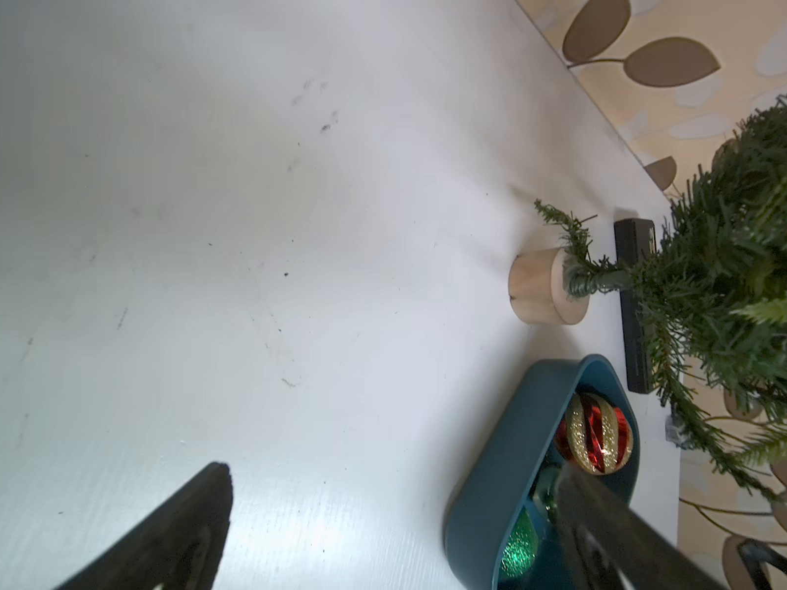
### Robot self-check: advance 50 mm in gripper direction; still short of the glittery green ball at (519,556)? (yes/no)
Yes

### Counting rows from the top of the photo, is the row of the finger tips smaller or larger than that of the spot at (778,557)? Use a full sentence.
The row number is smaller for the finger tips.

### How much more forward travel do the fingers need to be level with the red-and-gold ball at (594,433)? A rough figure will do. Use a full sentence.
The remaining forward travel before the fingers are even with the red-and-gold ball at (594,433) is 185 mm.

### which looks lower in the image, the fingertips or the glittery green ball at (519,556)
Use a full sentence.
The glittery green ball at (519,556) is lower in the image.

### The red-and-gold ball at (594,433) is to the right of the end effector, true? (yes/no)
Yes

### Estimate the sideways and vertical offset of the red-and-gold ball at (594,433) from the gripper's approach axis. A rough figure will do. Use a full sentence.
Aligning the claw with the red-and-gold ball at (594,433) in gripper coordinates takes 211 mm right and 192 mm down.

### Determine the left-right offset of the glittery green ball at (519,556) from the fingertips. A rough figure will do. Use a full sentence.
The left/right displacement of the glittery green ball at (519,556) relative to the tool tip is 102 mm right.

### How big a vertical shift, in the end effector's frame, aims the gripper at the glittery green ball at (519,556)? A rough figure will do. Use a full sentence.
Relative to where the jaws point in the wrist view, the glittery green ball at (519,556) is 215 mm down.

